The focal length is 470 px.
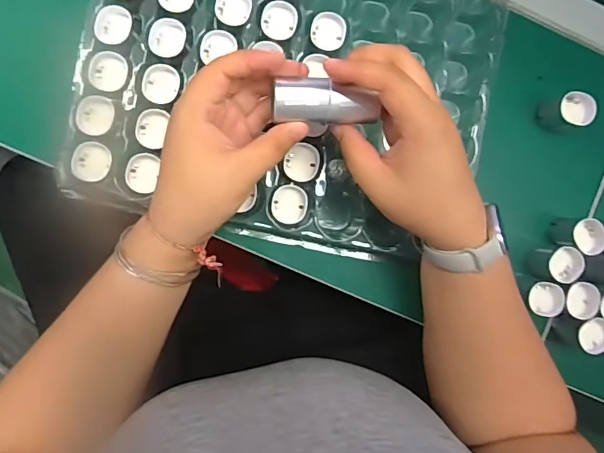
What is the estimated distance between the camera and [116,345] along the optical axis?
364 mm

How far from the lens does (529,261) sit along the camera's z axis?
43.0cm

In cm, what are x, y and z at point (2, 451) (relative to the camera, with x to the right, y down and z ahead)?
(-20.6, 15.4, 33.1)

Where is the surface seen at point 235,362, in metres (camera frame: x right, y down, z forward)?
(-0.076, 0.153, 0.547)

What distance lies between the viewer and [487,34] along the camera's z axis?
1.334ft

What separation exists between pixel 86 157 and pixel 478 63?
0.343m

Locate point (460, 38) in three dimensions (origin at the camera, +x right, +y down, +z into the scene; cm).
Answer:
(14.6, -17.4, 42.9)

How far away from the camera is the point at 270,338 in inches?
21.06

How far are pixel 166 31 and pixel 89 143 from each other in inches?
4.27

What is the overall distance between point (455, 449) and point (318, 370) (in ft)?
0.324

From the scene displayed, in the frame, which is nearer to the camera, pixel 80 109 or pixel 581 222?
pixel 80 109

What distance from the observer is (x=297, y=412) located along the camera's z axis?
308 mm

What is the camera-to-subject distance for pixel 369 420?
300 millimetres

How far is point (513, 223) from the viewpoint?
0.477 metres

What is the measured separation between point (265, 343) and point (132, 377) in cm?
18.8

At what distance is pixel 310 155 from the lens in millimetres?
384

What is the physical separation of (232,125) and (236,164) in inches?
1.53

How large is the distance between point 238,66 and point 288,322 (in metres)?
0.315

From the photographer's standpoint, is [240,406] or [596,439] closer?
[240,406]

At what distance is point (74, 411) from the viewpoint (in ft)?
1.153

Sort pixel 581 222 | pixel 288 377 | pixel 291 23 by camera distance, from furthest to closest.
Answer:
pixel 581 222, pixel 291 23, pixel 288 377

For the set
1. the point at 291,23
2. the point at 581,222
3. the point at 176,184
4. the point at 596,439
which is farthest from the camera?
the point at 596,439

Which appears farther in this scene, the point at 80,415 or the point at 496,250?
the point at 80,415
